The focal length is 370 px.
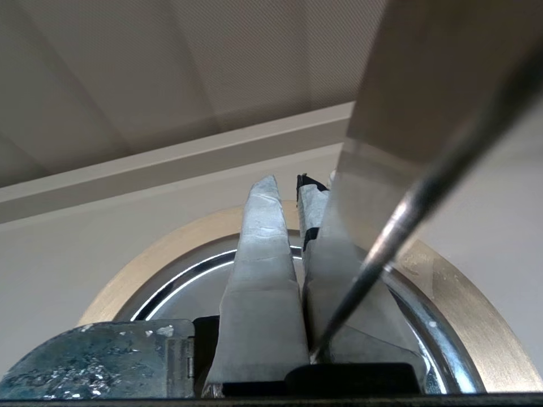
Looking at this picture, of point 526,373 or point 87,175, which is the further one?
point 87,175

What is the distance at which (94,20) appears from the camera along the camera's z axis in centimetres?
19.4

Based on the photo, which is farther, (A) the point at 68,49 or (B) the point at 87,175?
(B) the point at 87,175

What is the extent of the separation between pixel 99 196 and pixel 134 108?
0.080m

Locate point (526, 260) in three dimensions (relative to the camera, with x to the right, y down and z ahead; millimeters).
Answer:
(160, 36, 231)

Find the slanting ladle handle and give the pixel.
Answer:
(407, 220)

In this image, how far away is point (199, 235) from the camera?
25.7cm

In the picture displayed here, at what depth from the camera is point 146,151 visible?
0.966 feet

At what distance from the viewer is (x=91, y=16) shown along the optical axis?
0.632 feet

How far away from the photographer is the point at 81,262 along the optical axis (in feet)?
0.873

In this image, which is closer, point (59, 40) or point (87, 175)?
point (59, 40)

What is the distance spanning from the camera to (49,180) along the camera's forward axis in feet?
0.903

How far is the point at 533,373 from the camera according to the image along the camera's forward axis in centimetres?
20.1

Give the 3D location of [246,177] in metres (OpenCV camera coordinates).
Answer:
(-0.020, -0.020, 0.285)

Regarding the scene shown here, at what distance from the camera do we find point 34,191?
0.272 meters

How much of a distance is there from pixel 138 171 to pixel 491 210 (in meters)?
0.252

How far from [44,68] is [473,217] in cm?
28.8
